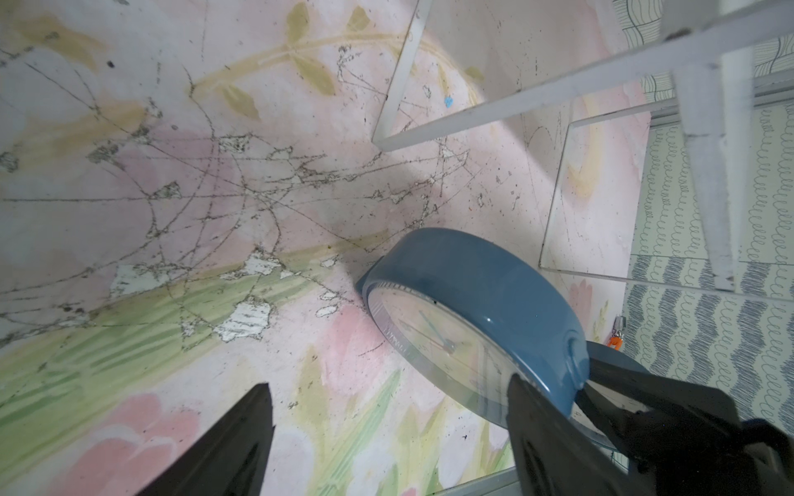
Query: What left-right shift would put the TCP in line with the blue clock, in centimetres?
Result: Right: 3.2 cm
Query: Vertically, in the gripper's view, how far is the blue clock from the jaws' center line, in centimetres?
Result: Up: 1.3 cm
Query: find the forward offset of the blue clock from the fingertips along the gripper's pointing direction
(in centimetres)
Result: 2.6 cm
